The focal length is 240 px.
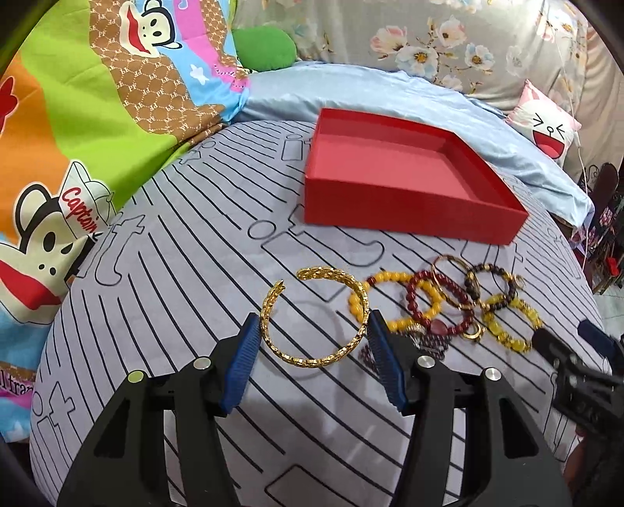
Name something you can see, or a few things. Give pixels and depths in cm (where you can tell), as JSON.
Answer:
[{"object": "red box", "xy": [410, 217], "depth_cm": 20.0}, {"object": "gold bangle", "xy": [317, 316]}]

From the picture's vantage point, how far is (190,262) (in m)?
0.184

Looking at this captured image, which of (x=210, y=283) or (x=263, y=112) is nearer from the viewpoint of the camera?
(x=210, y=283)

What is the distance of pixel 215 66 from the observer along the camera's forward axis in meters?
0.448

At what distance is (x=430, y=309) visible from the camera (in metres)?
0.163

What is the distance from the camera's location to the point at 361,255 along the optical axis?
0.198 m

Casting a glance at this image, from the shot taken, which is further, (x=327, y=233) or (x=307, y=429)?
(x=327, y=233)

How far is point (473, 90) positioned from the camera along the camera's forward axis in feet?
2.743

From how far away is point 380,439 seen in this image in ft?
0.347

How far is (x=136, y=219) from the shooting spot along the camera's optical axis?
0.704ft

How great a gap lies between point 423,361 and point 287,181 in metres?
0.242

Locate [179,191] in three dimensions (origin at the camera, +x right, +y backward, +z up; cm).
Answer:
(-15.9, -25.0, 7.4)

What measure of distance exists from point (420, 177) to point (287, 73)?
743mm

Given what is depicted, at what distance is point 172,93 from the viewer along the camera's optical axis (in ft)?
1.046

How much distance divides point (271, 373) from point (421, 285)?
0.430 feet

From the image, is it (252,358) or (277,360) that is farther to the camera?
(277,360)

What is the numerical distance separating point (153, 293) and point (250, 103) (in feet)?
1.516

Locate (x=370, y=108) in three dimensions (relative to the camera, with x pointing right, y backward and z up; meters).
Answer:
(0.122, -0.429, 0.307)
